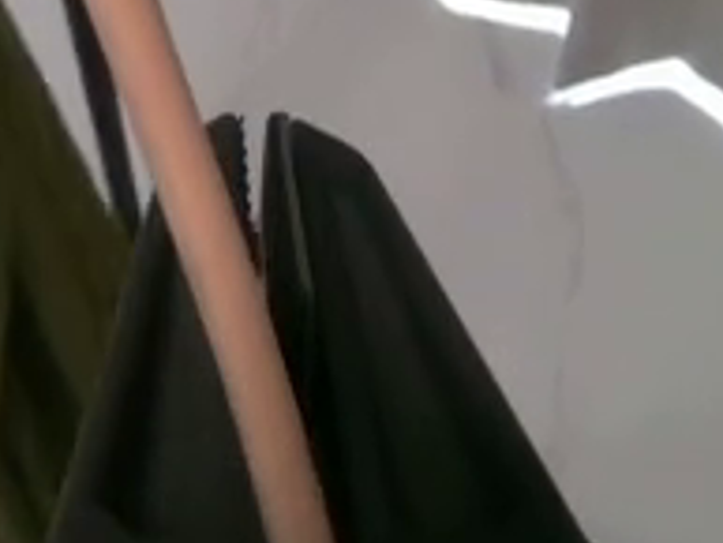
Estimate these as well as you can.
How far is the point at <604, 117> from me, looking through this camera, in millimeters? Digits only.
1480
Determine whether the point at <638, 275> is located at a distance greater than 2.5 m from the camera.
No.
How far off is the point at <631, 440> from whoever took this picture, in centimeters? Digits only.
127.1
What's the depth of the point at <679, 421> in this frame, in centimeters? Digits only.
128.4
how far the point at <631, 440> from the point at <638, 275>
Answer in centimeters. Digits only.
19.4
